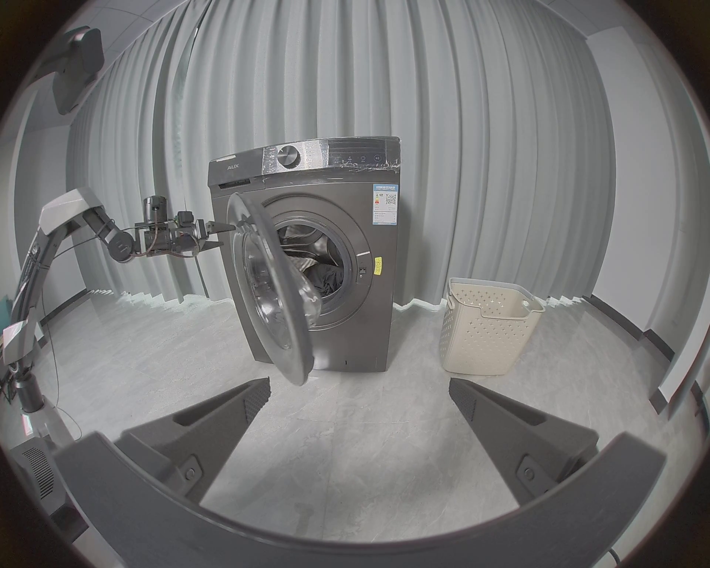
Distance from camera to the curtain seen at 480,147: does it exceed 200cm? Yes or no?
No.
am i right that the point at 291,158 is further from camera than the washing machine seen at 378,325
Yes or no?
No.
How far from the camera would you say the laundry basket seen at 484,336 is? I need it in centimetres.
Depth: 62.6cm.
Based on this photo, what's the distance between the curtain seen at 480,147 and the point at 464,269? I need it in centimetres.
75.7cm
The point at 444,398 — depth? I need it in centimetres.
The point at 444,398 sits about 62.9cm away.
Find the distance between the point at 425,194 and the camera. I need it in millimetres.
The camera is 1014mm from the point at 425,194.
